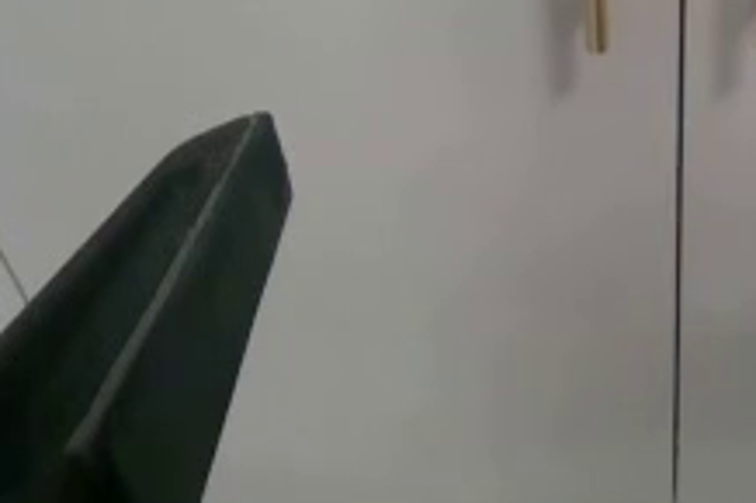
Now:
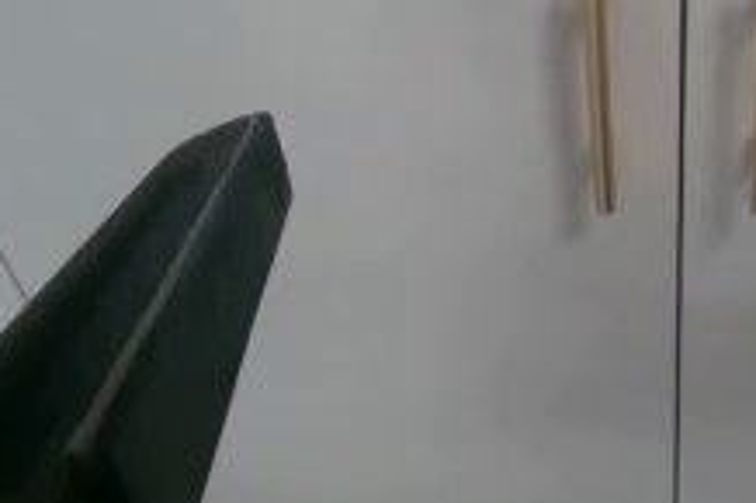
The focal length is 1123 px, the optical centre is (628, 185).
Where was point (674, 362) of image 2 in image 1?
[675, 248]
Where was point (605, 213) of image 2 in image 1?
[597, 53]
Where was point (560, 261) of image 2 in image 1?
[548, 124]
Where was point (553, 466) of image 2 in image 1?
[543, 376]
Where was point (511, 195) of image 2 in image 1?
[493, 40]
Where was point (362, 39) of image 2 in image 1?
out of view
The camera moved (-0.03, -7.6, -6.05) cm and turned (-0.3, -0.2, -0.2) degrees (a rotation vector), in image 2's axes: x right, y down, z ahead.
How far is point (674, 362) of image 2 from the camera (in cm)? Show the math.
Match in image 1: (675, 248)
Lens distortion: small
Without the rotation = (675, 248) rotated by (0.3, 0.2, 0.2) degrees = (679, 242)
Disparity in y = 242 - 362 = -120 px
Pixels from centre = 242 - 185 = 57 px
Depth = (focal length * move down - pixels from centre * move ahead) / disparity = (1123 * (-7.6) - 57 * (-6.05)) / (-120) = (-8534.8 - (-344.85)) / (-120) = -8189.95 / (-120) = 68.2 cm
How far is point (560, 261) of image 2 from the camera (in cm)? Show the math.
Match in image 1: (548, 124)
Lens distortion: small
Without the rotation = (548, 124) rotated by (0.3, 0.2, 0.2) degrees = (552, 118)
Disparity in y = 118 - 261 = -143 px
Pixels from centre = 118 - 185 = -67 px
Depth = (focal length * move down - pixels from centre * move ahead) / disparity = (1123 * (-7.6) - (-67) * (-6.05)) / (-143) = (-8534.8 - 405.35) / (-143) = -8940.15 / (-143) = 62.5 cm
